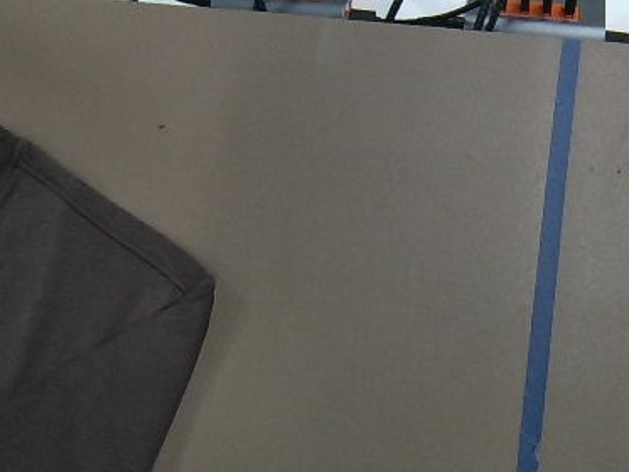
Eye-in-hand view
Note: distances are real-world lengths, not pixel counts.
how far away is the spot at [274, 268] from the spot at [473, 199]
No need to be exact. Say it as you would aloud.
eleven centimetres
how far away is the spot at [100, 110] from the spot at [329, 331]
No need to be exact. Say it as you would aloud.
eighteen centimetres
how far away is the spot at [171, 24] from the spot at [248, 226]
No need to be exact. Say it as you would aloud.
fourteen centimetres
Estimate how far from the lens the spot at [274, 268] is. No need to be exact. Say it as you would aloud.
forty centimetres
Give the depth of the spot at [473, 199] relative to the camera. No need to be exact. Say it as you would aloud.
forty centimetres
